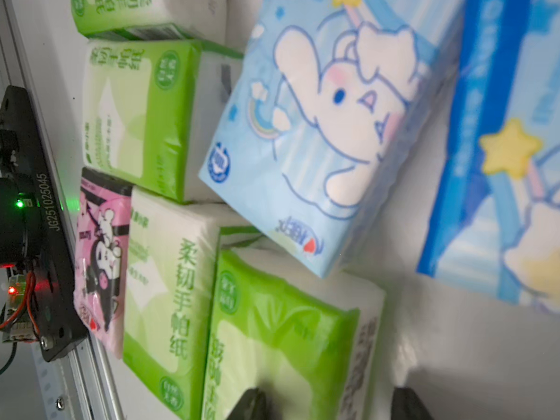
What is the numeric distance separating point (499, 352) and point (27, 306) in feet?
0.998

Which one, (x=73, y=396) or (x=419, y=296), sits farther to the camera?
(x=73, y=396)

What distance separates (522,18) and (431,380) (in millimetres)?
83

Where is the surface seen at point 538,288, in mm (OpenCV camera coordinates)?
(44, 13, 49)

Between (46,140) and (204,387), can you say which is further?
(46,140)

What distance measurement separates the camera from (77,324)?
0.760 feet

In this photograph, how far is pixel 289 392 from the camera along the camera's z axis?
0.082 meters

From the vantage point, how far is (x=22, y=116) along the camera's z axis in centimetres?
27.4

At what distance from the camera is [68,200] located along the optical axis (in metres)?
0.244

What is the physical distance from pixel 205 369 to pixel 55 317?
0.592 ft

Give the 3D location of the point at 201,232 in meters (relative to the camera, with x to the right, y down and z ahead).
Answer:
(-0.025, 0.007, 0.109)

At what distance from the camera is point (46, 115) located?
0.862ft

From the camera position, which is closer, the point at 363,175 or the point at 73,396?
the point at 363,175

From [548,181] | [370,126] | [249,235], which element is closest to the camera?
[548,181]

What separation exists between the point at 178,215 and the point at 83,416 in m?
0.220

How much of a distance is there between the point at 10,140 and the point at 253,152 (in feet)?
0.909

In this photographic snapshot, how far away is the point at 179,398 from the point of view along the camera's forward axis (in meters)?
0.118

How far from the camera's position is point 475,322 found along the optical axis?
0.077m

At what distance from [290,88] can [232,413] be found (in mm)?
78

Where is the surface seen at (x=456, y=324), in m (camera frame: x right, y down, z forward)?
(0.048, 0.029, 0.080)

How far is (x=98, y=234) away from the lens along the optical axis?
0.152 m

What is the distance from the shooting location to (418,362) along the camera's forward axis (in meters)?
0.087

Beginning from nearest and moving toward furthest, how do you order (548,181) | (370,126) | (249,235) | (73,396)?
(548,181) → (370,126) → (249,235) → (73,396)
